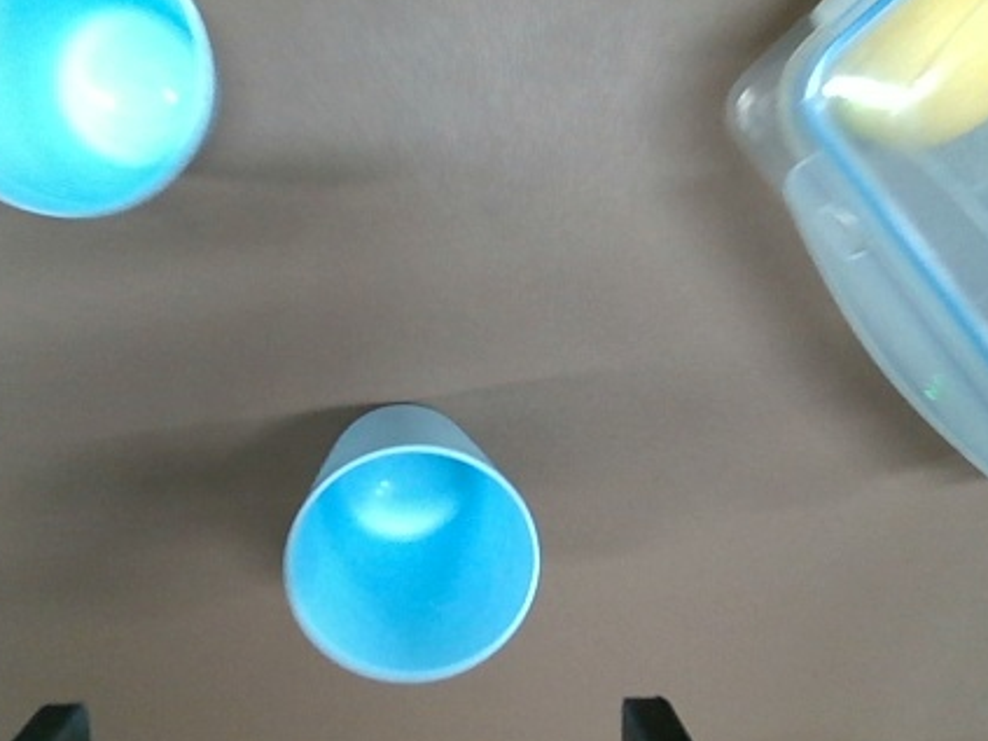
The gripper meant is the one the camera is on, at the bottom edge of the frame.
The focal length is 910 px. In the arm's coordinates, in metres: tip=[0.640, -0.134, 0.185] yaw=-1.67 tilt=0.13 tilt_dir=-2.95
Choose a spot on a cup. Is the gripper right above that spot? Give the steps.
Cup: pixel (409, 555)
Spot straight below the gripper: (367, 435)
Offset right in the image ≈ 0.015 m
Offset up in the image ≈ -0.053 m
Image right, in the arm's axes = (cos(yaw), sin(yaw)) = (cos(-1.67), sin(-1.67)) = (-0.099, -0.995)
Image up, in the arm's axes = (-sin(yaw), cos(yaw)) = (0.995, -0.099)
Move = offset right · image right + offset up · image up = 0.015 · (-0.099, -0.995) + (-0.053) · (0.995, -0.099) = (-0.054, -0.010) m
Target = tip + move = (0.640, -0.134) + (-0.054, -0.010) = (0.586, -0.144) m
Length of the move = √((-0.054)² + (-0.010)²) = 0.055 m
Lined up (within 0.02 m)? 0.055 ≥ 0.02, so no
